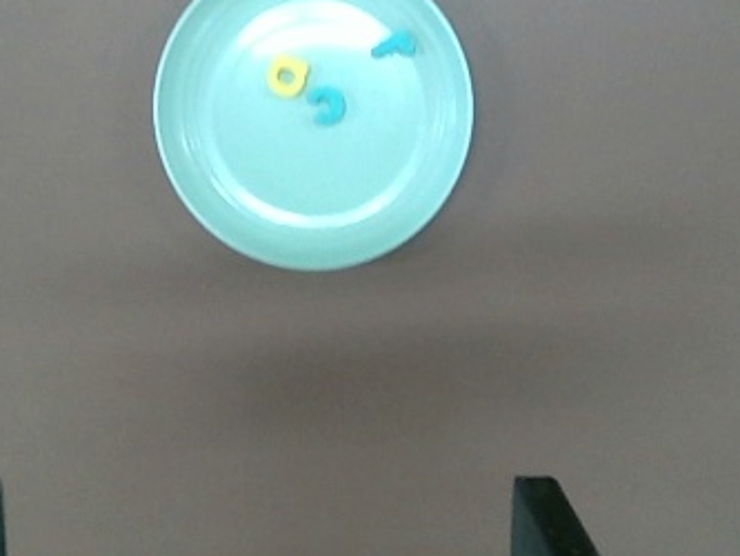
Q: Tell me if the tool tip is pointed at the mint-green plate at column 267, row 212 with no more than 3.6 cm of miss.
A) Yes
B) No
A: A
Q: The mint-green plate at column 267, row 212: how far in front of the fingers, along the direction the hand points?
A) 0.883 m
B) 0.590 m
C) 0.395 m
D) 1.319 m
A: C
